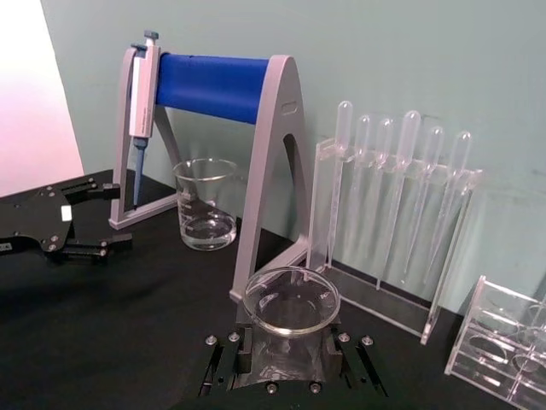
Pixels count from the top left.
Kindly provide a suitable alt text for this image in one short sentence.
A robotic gripper holds a clear beaker at a dark bench with a pipette stand and a rack of plastic droppers.
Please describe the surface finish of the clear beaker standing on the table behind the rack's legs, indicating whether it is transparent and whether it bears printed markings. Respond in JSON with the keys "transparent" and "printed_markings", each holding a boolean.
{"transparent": true, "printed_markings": true}
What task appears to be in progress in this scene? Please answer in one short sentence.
A robot appears to be handling a beaker as part of a laboratory task.
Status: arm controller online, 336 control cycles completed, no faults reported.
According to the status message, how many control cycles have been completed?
336 control cycles
Compute the depth of the pipette at 141,94 in camera coordinates. [cm]
44.8 cm.
